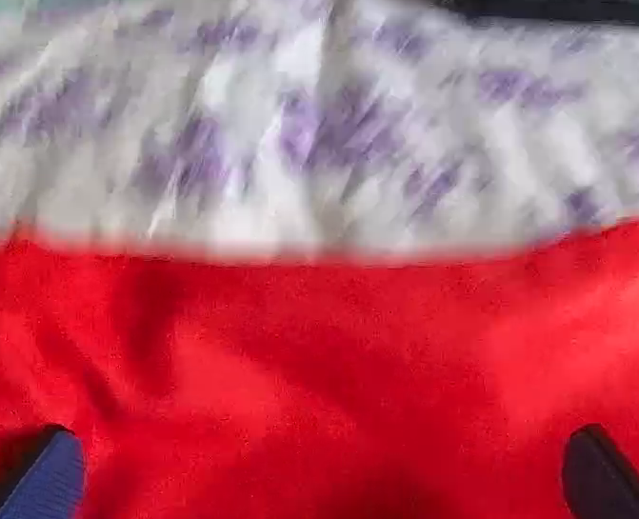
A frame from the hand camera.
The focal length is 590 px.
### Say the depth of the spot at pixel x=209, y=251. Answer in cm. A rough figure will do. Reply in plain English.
The distance from the camera to the spot at pixel x=209, y=251 comes out to 18 cm.

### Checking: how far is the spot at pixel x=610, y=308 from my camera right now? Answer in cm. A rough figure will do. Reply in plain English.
The depth of the spot at pixel x=610, y=308 is 15 cm.

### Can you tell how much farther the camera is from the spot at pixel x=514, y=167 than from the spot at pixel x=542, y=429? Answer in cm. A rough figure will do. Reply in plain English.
The additional distance from the camera to the spot at pixel x=514, y=167, beyond the spot at pixel x=542, y=429, is 9 cm.

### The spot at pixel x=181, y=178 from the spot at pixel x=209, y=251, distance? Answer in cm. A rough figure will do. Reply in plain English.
The spot at pixel x=181, y=178 and the spot at pixel x=209, y=251 sit about 4 cm from each other.

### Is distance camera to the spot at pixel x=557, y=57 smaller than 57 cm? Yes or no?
Yes

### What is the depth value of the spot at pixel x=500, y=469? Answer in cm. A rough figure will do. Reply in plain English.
Looking through the camera, the spot at pixel x=500, y=469 is about 12 cm away.

